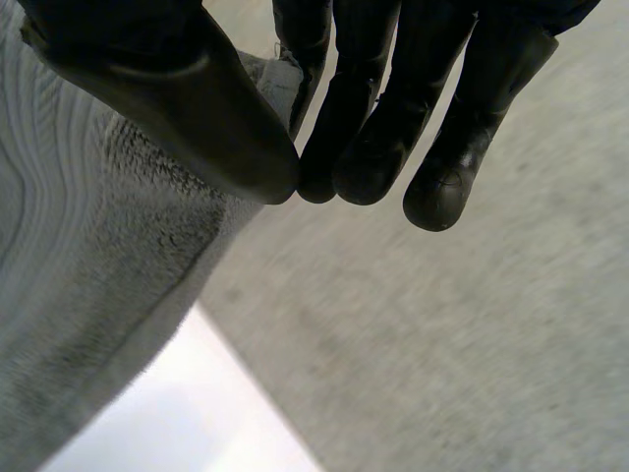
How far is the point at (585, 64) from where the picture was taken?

0.577 meters

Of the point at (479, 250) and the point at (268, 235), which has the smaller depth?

the point at (479, 250)

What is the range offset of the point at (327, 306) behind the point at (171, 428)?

0.184 meters

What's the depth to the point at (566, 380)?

0.596 meters

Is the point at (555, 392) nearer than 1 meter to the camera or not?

yep

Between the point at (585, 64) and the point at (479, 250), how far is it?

0.318 meters

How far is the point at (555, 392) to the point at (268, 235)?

0.537 meters

